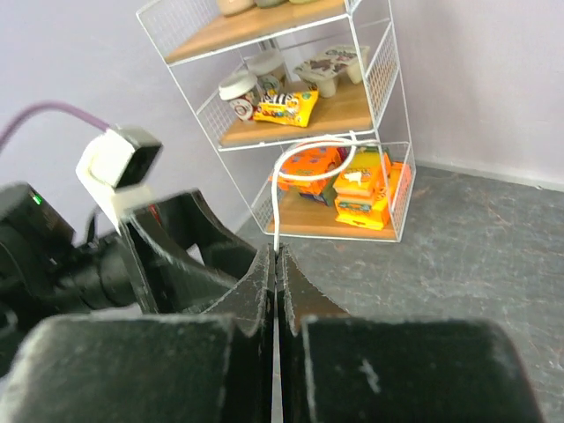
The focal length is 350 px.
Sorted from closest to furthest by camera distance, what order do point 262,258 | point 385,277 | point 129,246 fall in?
point 262,258, point 129,246, point 385,277

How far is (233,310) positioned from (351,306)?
535 millimetres

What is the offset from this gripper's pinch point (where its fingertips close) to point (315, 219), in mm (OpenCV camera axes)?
(78, -1, 594)

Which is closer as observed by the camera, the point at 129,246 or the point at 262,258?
the point at 262,258

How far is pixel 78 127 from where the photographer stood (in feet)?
1.958

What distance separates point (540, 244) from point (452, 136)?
259mm

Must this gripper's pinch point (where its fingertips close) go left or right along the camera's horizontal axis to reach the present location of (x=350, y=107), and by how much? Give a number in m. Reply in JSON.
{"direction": "right", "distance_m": 0.111}

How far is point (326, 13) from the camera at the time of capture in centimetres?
39.2

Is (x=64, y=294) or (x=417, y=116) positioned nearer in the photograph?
(x=64, y=294)

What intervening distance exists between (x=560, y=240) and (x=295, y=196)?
0.503 m

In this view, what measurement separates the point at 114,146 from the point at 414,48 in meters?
0.569

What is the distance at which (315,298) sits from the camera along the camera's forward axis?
0.089m

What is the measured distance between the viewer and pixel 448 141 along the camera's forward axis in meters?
0.695

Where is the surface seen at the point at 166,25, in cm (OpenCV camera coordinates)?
(-21.6, -35.6, 65.0)

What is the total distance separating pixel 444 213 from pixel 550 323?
0.243 meters

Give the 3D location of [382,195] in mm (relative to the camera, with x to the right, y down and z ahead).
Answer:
(192, -32, 647)

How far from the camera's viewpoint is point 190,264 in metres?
0.220

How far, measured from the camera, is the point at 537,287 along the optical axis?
49.1cm

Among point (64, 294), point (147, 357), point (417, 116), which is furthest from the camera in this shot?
point (417, 116)

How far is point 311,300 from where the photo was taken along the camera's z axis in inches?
3.44

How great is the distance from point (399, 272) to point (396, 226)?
87mm

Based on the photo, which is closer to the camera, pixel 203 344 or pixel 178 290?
pixel 203 344

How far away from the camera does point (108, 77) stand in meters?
0.608

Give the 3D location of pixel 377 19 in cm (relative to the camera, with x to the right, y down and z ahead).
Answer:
(16.9, -33.4, 59.4)

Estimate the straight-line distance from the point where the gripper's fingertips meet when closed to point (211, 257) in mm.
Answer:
160

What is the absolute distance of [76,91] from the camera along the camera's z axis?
1.898ft

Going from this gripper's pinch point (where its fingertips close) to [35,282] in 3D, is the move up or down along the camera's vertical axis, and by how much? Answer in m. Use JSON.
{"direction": "down", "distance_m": 0.034}
